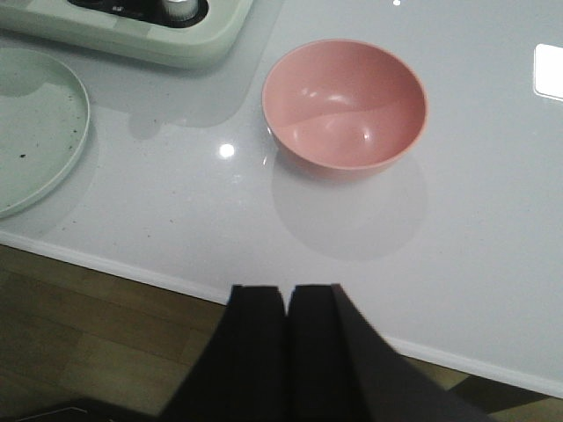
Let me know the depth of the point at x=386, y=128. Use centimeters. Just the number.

38.0

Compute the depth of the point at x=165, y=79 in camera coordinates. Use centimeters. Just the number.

43.2

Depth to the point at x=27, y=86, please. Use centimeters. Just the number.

41.6

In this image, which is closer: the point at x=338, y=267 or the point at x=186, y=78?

point at x=338, y=267

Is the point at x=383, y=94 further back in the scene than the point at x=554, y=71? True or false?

false

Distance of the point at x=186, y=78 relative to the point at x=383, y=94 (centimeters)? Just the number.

19.3

